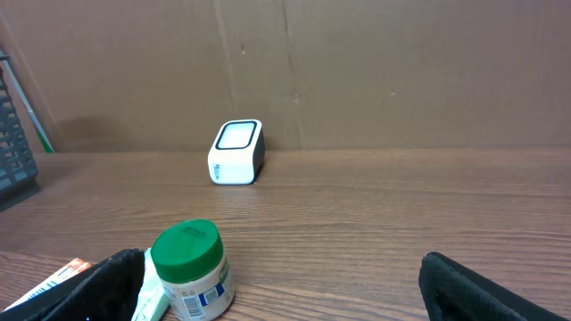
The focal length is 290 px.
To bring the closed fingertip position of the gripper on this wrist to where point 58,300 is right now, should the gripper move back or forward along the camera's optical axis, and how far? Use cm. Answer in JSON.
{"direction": "back", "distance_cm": 3.3}

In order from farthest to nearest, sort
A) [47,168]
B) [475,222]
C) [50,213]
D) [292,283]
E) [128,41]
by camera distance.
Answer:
[47,168]
[128,41]
[50,213]
[475,222]
[292,283]

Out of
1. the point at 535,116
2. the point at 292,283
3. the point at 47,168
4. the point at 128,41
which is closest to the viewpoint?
the point at 292,283

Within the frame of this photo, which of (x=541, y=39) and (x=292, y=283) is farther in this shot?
(x=541, y=39)

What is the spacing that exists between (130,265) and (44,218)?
1.929ft

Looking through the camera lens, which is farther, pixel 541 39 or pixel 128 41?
pixel 128 41

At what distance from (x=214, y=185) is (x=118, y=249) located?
7.54 inches

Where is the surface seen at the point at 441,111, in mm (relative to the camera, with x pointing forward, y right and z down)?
(539, 296, -91)

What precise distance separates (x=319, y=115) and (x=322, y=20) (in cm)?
18.3

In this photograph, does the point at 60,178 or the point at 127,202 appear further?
the point at 60,178

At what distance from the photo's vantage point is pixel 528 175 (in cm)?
44.4

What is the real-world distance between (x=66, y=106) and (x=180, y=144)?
14.54 inches

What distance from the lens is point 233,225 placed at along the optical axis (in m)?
0.431

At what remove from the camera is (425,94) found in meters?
0.535

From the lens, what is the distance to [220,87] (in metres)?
0.648

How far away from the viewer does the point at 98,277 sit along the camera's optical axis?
7.4cm

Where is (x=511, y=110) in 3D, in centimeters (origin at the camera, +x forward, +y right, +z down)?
(50.5, 40.4, -8.7)

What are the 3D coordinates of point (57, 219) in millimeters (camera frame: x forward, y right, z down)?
(516, -406, 109)

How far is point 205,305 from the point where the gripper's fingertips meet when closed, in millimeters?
218

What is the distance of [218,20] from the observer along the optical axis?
23.00 inches

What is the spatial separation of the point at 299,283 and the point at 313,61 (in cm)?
41.5

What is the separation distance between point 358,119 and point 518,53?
278mm

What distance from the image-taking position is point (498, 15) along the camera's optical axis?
1.493 ft

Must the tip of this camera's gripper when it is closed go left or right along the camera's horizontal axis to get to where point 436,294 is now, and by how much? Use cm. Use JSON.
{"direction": "right", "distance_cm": 4.6}

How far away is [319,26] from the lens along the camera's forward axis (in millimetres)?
535

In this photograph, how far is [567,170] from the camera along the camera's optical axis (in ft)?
1.443

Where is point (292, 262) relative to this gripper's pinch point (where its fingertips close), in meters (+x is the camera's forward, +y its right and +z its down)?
(0.253, 0.011, 0.089)
